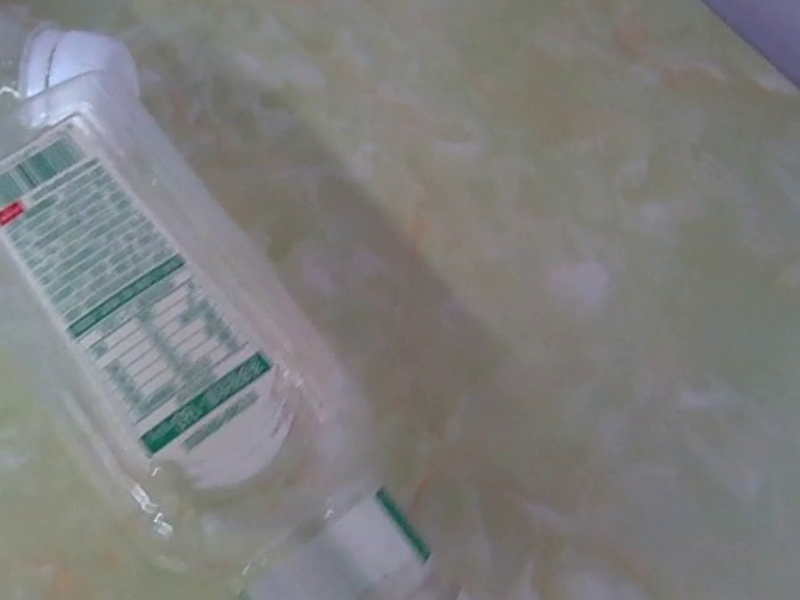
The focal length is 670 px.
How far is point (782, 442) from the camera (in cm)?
20.2
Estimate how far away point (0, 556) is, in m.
0.17
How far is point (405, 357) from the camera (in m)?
0.20
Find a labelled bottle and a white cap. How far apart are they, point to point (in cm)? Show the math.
Labelled bottle: at (212, 413), depth ≈ 13.0 cm
White cap: at (60, 55), depth ≈ 16.1 cm
Gap across the image ≈ 9.7 cm
Depth gap = 16.1 - 13.0 = 3.1 cm
Total distance = sqrt(gap across the image^2 + depth gap^2) = sqrt(9.7^2 + 3.1^2) = 10.2 cm
